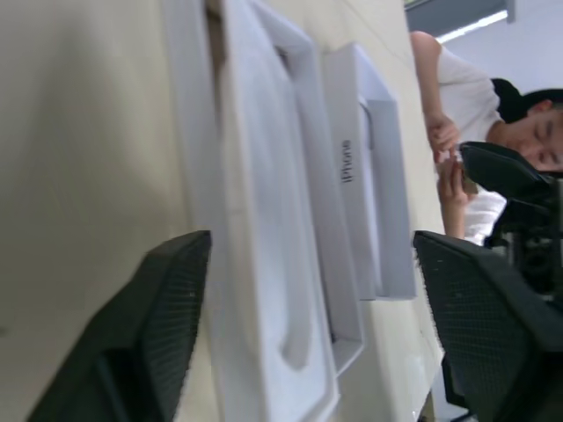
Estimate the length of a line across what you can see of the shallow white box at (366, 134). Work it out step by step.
Physical span ≈ 18.2 cm
Edge pixels: (354, 44), (388, 299)
Span in pixels = √((388 - 354)² + (299 - 44)²) = 257 px
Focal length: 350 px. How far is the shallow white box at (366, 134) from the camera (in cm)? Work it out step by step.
Distance from the camera = focal length × physical span / span in pixels = 350 × 18.2 / 257 = 24.8 cm
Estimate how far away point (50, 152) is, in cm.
8.6
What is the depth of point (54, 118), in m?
0.087
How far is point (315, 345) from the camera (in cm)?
13.9
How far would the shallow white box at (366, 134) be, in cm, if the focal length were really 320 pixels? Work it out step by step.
Distance from the camera = focal length × physical span / span in pixels = 320 × 18.2 / 257 = 22.7 cm
